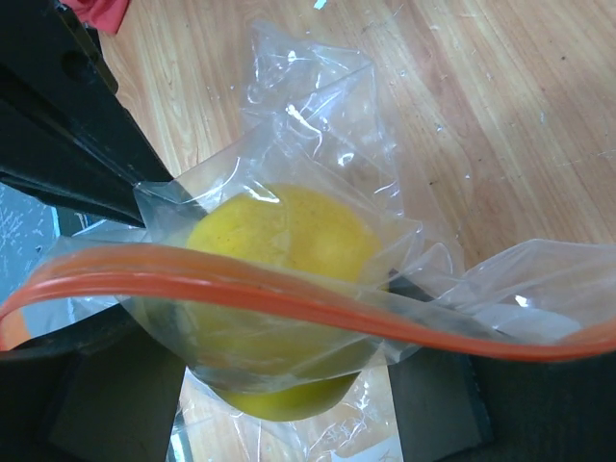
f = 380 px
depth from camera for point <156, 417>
Around 104 millimetres.
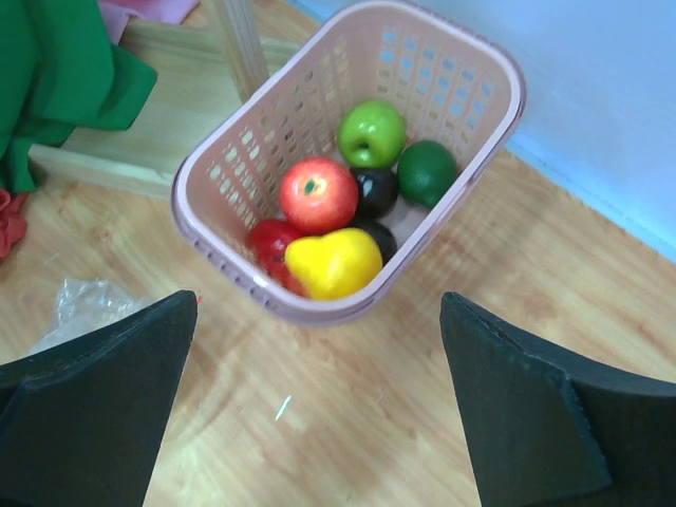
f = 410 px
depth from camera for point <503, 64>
Around 348 millimetres.
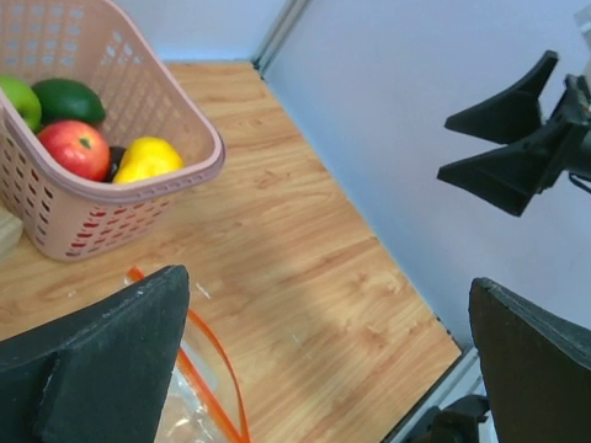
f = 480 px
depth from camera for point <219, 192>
Around 757 millimetres.
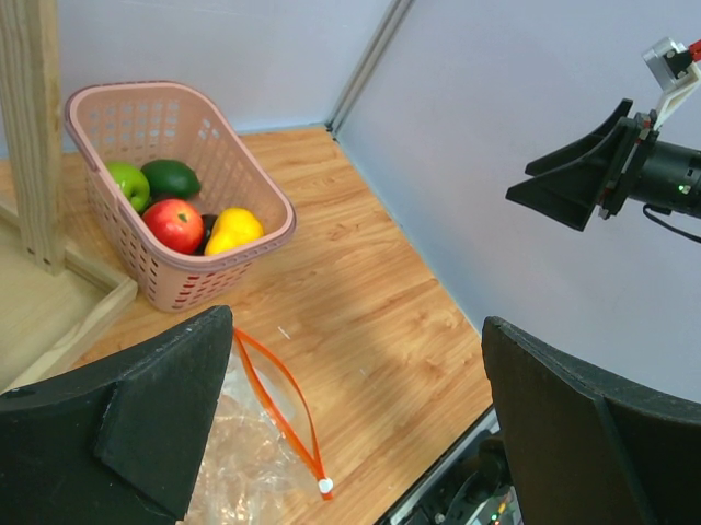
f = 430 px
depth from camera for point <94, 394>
Around 73 millimetres.
